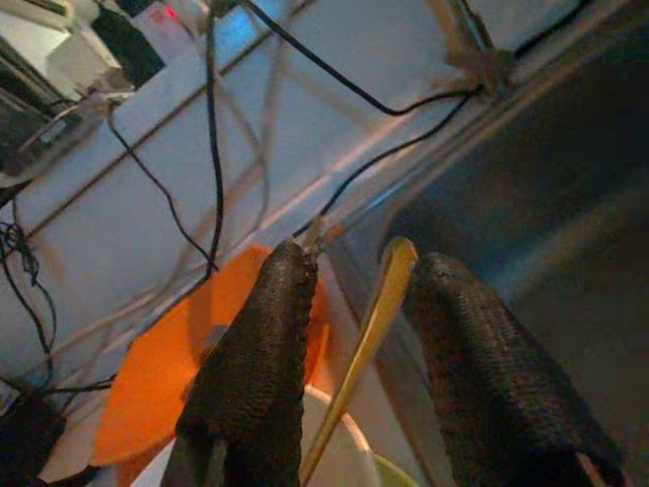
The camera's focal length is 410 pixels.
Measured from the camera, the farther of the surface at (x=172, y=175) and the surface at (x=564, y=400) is the surface at (x=172, y=175).
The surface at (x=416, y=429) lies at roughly 0.214 meters from the camera.
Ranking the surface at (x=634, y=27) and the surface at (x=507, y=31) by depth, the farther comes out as the surface at (x=507, y=31).
